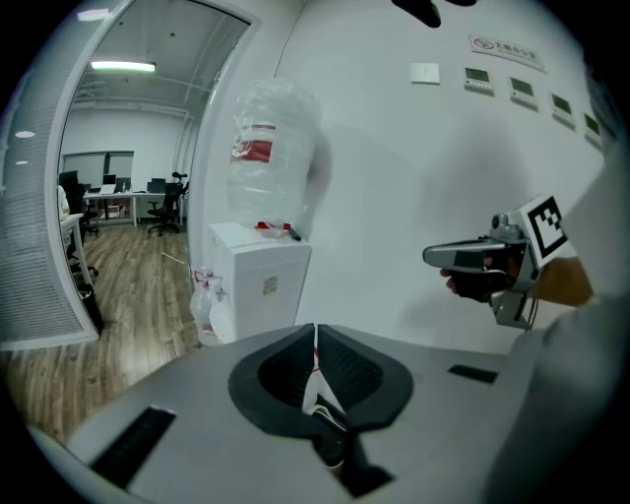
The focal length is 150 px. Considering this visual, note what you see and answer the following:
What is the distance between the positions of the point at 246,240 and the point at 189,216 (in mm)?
736

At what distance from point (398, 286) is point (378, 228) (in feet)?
0.548

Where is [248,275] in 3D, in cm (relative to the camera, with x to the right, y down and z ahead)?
(-17.4, 6.2, 37.1)

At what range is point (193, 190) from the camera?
2.359ft

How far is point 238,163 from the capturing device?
1.111ft

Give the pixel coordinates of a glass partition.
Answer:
(35, 182)

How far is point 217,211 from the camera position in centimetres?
80.9

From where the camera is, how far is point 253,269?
37.7cm

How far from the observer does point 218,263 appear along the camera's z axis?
15.99 inches

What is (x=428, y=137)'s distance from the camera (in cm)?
26.3

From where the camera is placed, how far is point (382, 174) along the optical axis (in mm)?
358

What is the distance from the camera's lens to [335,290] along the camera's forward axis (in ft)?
1.626

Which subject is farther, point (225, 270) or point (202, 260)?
point (202, 260)

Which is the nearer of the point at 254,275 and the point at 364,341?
the point at 364,341

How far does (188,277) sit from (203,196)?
3.800 feet

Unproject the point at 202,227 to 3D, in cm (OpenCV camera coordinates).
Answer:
(-72.2, -15.4, 81.9)

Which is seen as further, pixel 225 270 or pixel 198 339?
pixel 198 339

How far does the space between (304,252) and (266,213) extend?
192 mm
